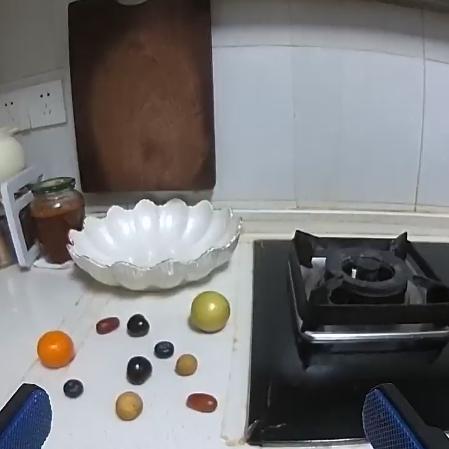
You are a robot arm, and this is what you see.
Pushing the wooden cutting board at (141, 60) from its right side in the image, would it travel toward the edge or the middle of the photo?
The edge.
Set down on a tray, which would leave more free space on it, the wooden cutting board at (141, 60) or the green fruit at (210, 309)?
The green fruit.
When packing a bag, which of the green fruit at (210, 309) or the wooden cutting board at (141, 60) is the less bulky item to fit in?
The green fruit.
